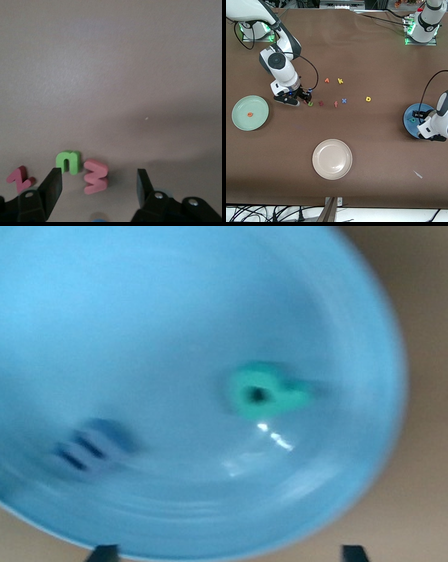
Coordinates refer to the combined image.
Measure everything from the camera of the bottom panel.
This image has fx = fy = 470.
Which is the closer of the two, the point at (321, 488) or the blue plate at (14, 248)? the blue plate at (14, 248)
How far does the camera sit from the point at (256, 528) (meters)? 0.238 m
Quick one: the point at (213, 443) nearer the lens than the point at (389, 250)? no
